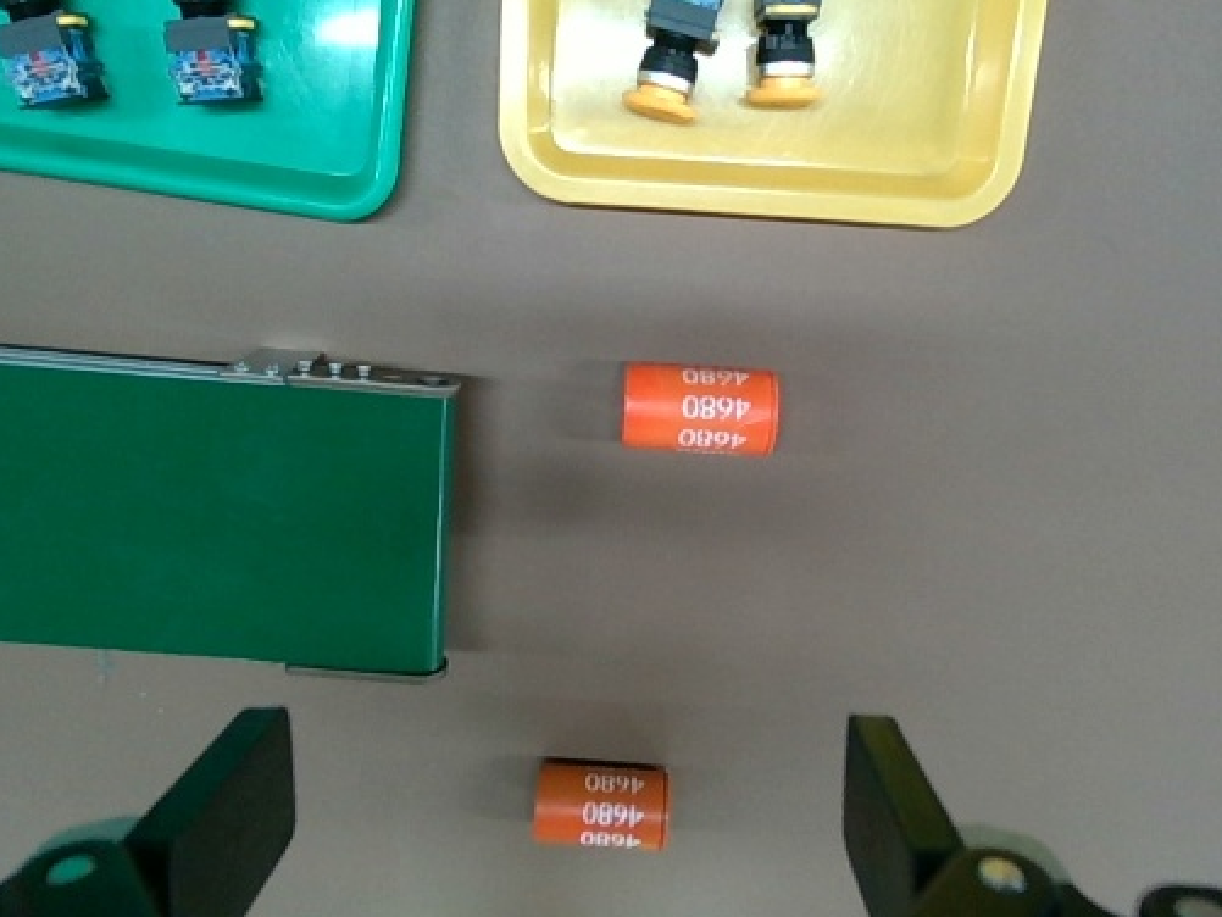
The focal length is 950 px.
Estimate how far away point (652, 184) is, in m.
0.483
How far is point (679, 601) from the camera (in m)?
0.561
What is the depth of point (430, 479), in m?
0.471
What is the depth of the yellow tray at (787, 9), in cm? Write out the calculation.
Real span ≈ 26.5 cm
Edges: (502, 2), (1043, 17)
Span in pixels = sqrt((1043 - 502)^2 + (17 - 2)^2) = 541 px
Distance from the camera = focal length * real span / span in pixels = 950 * 26.5 / 541 = 46.5 cm
